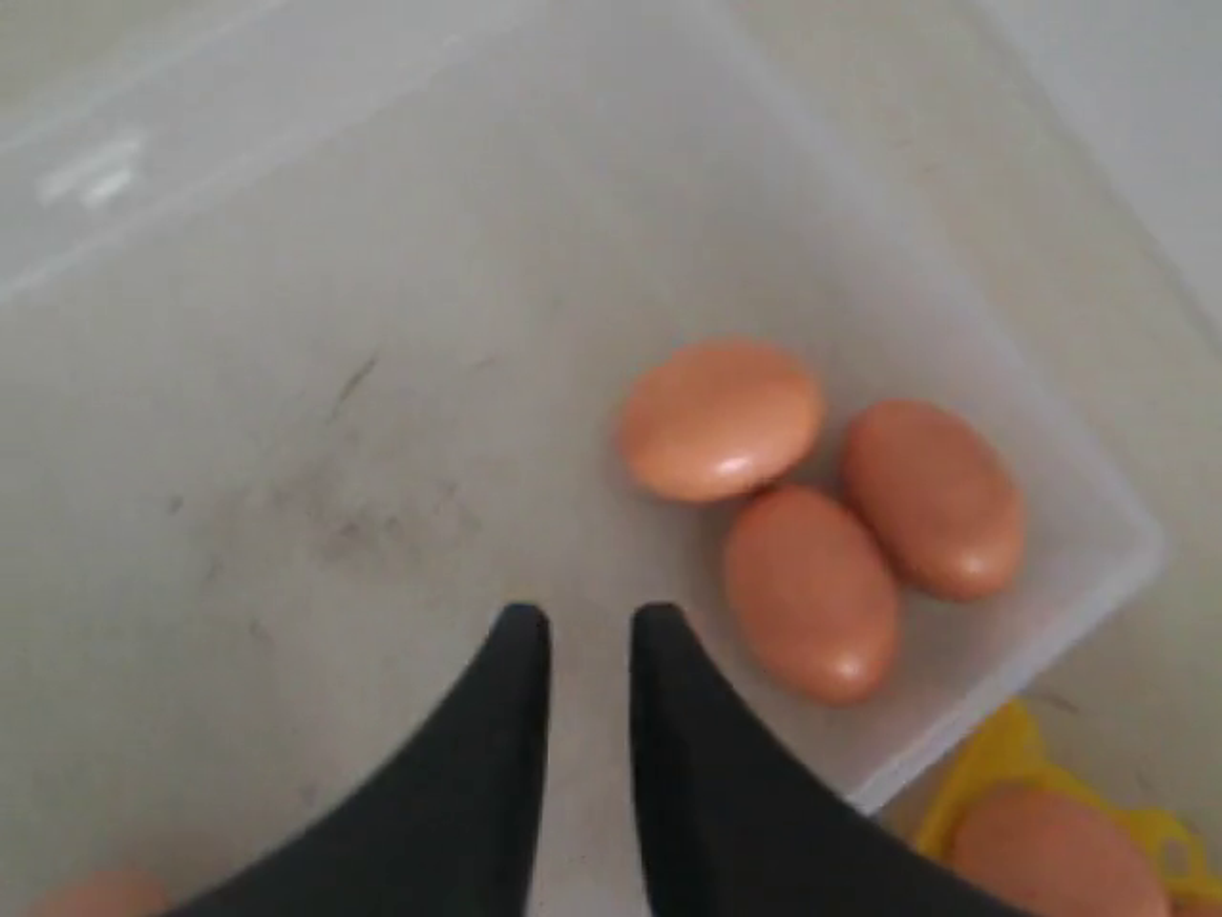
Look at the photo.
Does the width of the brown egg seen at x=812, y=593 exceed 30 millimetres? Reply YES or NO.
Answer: YES.
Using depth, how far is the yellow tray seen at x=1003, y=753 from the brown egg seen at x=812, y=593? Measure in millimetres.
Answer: Roughly 81 millimetres in a straight line.
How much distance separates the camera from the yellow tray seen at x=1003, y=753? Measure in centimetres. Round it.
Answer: Close to 27 centimetres.
